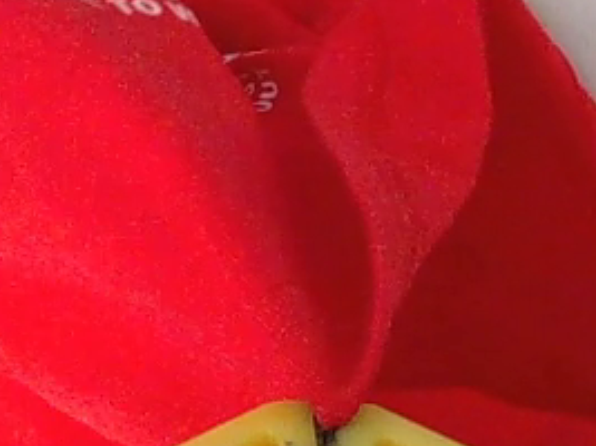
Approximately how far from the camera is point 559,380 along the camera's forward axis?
24.1 centimetres

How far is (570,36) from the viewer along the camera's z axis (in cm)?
26.3

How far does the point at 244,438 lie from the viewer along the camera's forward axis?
84 millimetres

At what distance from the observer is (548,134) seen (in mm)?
250

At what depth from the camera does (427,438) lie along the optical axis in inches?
3.30

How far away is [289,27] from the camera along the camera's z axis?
0.295 m

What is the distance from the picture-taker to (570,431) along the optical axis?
0.237 metres

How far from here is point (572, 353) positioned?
0.240m
